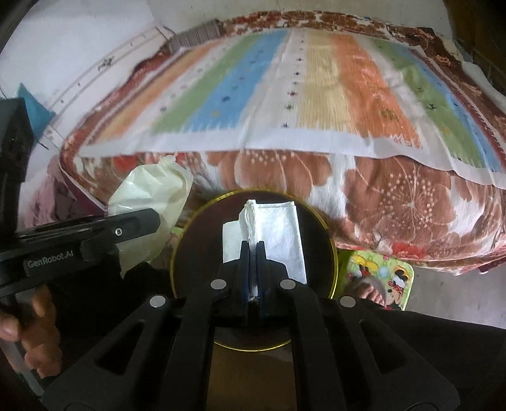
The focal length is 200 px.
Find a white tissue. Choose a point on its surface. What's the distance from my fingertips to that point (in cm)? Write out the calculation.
Where the fingertips would meet: pixel (252, 253), depth ≈ 12.9 cm
White tissue: pixel (271, 234), depth ≈ 13.3 cm
Forward = object depth - fingertip depth = 13.3 - 12.9 = 0.4 cm
Right of the fingertips ≈ 1.3 cm
Down from the fingertips ≈ -1.3 cm
Distance = sqrt(forward^2 + right^2 + down^2) = sqrt(0.4^2 + 1.3^2 + (-1.3)^2) = 1.9 cm
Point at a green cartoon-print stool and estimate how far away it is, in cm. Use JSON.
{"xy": [379, 278], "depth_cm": 39.7}
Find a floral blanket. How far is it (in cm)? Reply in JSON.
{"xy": [379, 196], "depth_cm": 23.5}
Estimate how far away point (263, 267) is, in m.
0.093
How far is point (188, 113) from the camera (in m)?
0.383
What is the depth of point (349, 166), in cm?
24.1
